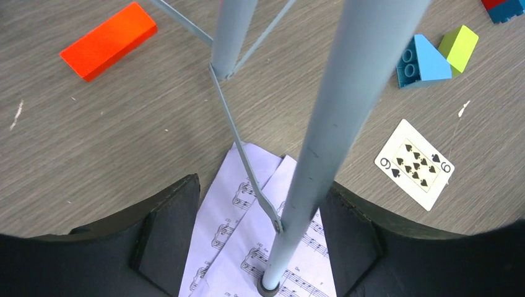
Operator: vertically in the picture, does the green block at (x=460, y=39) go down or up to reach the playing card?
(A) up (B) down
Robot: B
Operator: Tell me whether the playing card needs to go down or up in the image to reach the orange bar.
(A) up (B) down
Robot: A
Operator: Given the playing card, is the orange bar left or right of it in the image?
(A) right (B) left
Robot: B
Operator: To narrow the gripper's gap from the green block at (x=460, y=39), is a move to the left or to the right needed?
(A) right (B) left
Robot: A
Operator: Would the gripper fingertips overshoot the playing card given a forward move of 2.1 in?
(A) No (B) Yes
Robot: A
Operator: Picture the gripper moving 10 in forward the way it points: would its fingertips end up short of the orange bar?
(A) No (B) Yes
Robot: A
